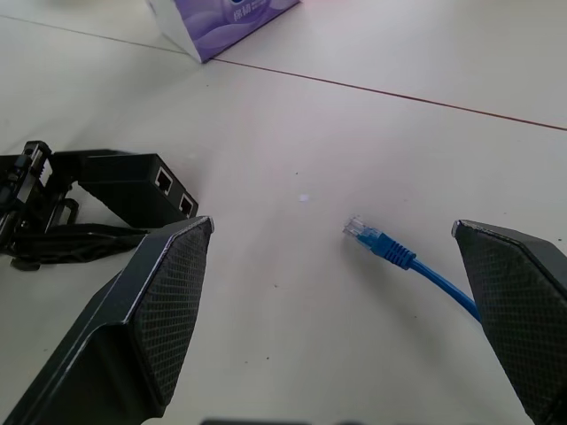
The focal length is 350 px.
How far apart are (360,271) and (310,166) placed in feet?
0.256

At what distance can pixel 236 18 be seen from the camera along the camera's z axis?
311 millimetres

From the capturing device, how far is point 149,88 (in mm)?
314

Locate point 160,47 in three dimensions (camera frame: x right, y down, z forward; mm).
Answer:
(-120, -167, 352)

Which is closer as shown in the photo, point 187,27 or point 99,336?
point 99,336

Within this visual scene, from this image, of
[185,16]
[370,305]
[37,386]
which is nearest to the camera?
[37,386]

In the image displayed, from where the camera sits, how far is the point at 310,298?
0.173 meters

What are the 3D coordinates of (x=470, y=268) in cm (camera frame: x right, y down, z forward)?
(5.2, 1.5, 9.4)

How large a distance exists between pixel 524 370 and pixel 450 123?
0.180 meters

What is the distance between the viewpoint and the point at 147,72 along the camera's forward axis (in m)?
0.330

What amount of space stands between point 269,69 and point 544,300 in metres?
0.270

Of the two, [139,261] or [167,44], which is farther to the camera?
[167,44]

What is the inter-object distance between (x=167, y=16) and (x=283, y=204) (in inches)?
8.45

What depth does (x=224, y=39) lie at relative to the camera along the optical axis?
0.316 m

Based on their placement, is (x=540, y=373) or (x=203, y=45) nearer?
(x=540, y=373)

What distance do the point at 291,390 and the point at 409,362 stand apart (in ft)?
0.170

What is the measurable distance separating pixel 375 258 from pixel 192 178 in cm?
13.1

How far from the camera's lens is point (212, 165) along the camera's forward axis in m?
0.241

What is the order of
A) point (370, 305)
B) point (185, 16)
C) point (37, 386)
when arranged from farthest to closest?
point (185, 16) → point (370, 305) → point (37, 386)

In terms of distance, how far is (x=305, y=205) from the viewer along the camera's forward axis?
20.5 cm

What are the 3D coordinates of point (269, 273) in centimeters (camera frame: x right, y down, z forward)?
(-0.5, 3.2, 18.5)

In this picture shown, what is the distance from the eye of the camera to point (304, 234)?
0.193 metres

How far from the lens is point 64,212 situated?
0.760ft
